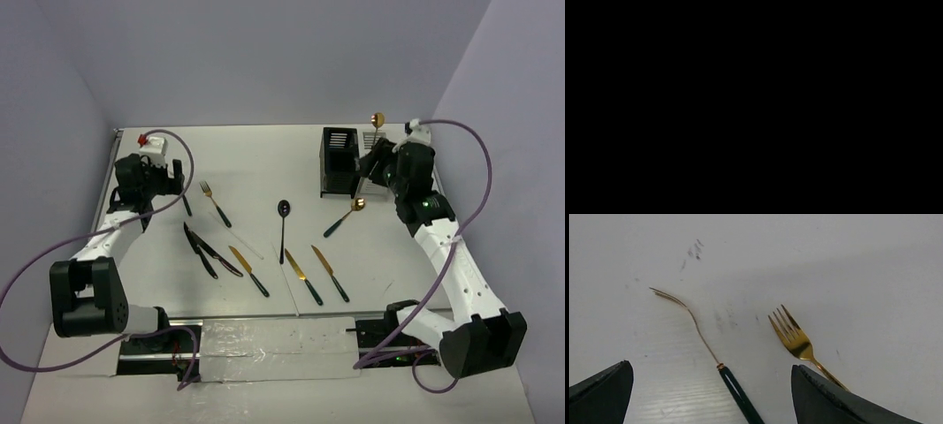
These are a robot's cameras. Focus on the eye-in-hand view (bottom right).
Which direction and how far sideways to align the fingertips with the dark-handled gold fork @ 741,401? 23 millimetres to the right.
